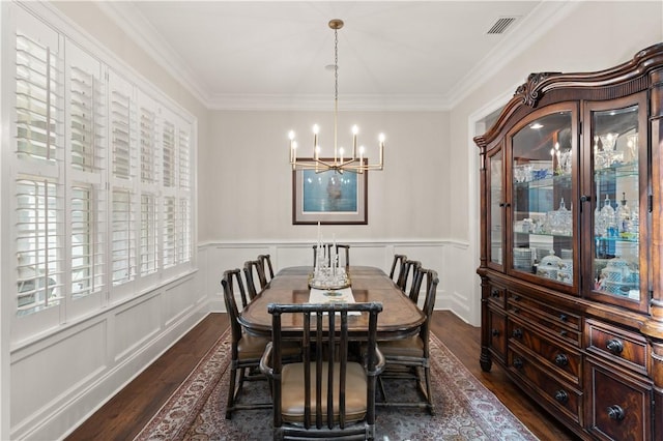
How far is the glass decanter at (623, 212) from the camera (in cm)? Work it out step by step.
Opposite edges: (622, 192), (627, 232)
Real size ~ 20.5 cm
Size in pixels = sqrt((627 - 622)**2 + (232 - 192)**2) = 40 px
Focal length ~ 340 px
Distance from the camera = focal length * real size / size in pixels = 340 * 20.5 / 40 = 174.2 cm
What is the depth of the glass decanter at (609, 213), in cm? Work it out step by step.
Opposite edges: (607, 194), (609, 237)
Real size ~ 22.8 cm
Size in pixels = sqrt((609 - 607)**2 + (237 - 194)**2) = 43 px
Distance from the camera = focal length * real size / size in pixels = 340 * 22.8 / 43 = 180.3 cm
